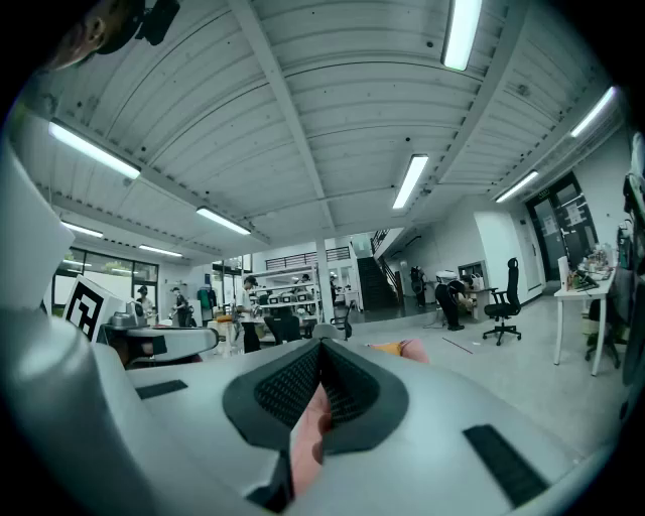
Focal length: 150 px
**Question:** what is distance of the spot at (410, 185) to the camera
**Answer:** It's roughly 177.3 centimeters from the lens.

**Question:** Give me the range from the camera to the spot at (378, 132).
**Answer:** Its depth is about 137.7 centimeters.

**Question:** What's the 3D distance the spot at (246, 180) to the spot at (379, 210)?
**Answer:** About 274.0 centimeters.

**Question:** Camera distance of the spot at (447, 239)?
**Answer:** Its depth is about 339.5 centimeters.

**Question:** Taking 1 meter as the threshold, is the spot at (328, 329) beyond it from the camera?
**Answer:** Yes.

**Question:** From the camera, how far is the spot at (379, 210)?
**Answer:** About 325.4 centimeters.

